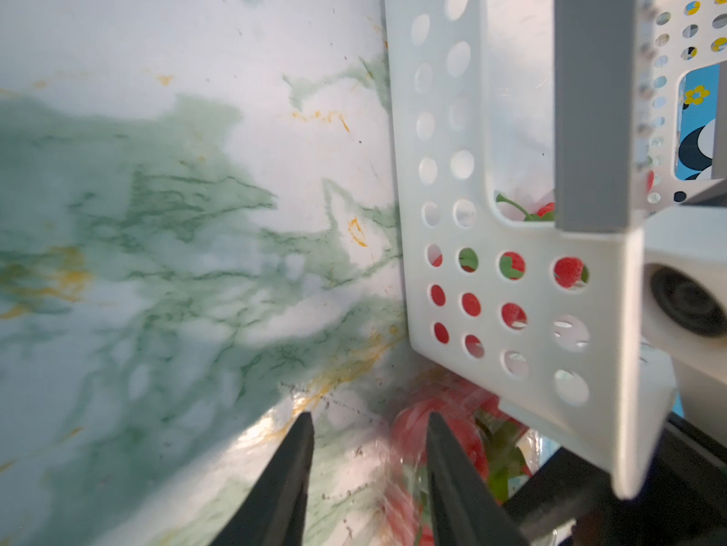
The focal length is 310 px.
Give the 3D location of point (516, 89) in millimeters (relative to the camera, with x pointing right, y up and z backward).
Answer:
(94, 105, -182)

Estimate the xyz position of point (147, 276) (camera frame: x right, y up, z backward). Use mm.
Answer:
(-57, -1, -81)

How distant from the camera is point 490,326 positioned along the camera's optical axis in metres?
0.10

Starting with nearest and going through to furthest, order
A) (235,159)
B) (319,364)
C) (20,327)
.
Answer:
(20,327)
(235,159)
(319,364)

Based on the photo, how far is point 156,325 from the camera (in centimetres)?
8.3

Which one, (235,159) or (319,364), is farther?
(319,364)

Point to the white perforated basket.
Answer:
(528, 331)

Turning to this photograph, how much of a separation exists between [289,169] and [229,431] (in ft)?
0.27

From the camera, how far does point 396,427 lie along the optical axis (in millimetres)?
142

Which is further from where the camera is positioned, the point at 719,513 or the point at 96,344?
the point at 719,513

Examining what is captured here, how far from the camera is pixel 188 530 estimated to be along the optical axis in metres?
0.09

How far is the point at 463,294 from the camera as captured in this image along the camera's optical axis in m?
0.11

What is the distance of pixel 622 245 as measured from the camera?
6.8cm

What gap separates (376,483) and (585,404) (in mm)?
97

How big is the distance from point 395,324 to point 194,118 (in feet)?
0.34

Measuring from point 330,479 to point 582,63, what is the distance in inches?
5.72

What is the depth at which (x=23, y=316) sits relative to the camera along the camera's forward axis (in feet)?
0.22

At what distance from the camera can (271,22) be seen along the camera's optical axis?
92 millimetres
